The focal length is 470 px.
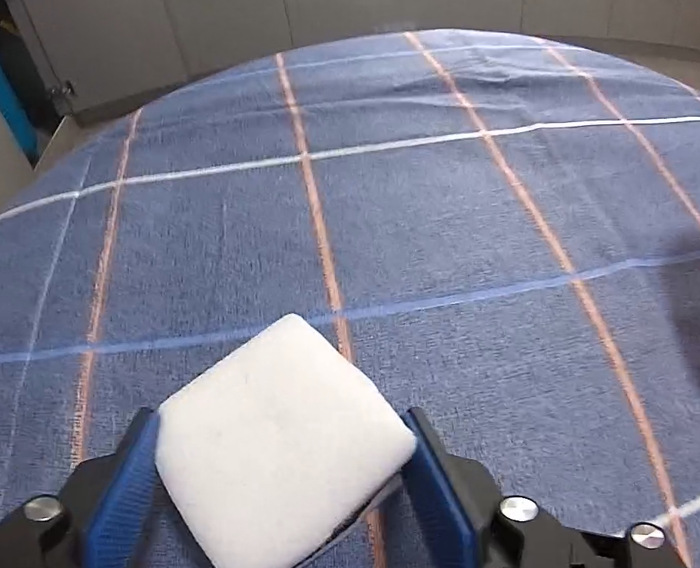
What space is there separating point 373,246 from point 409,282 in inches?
0.88

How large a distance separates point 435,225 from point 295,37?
4.998 ft

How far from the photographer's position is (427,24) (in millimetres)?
1477

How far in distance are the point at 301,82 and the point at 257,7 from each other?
1362 millimetres

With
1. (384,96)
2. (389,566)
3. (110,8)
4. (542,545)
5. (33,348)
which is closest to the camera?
(542,545)

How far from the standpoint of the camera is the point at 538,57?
0.882 feet

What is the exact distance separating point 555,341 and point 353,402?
0.259 ft

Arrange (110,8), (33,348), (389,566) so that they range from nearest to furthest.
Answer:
(389,566) < (33,348) < (110,8)

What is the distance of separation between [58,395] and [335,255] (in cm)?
11.5

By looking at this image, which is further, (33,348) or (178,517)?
(33,348)

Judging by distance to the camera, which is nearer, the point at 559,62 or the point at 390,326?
the point at 390,326

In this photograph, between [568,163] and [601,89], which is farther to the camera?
[601,89]

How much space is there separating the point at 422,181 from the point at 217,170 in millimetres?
94

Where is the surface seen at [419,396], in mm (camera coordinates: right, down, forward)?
(22, 34, 141)

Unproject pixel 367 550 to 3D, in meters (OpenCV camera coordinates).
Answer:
(0.007, 0.070, 0.112)

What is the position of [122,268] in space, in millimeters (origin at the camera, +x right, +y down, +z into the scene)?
(-92, -7, 177)

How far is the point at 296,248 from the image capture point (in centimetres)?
18.2

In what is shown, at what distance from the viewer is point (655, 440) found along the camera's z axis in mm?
122

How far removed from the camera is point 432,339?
153mm

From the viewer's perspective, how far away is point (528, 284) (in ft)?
0.540

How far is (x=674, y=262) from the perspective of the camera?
6.51 inches

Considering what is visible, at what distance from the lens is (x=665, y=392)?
0.132 metres

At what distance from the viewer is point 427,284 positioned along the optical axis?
16.8 centimetres
